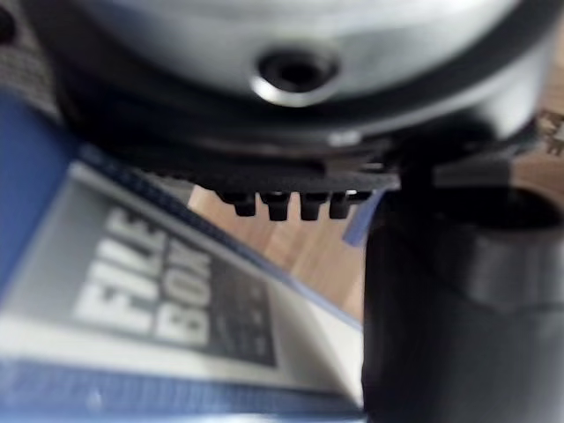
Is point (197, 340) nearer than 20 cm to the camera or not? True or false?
true
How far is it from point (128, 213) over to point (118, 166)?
Just about 1.7 cm.
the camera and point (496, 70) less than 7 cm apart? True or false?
true
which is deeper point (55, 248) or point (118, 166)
Point (118, 166) is further.
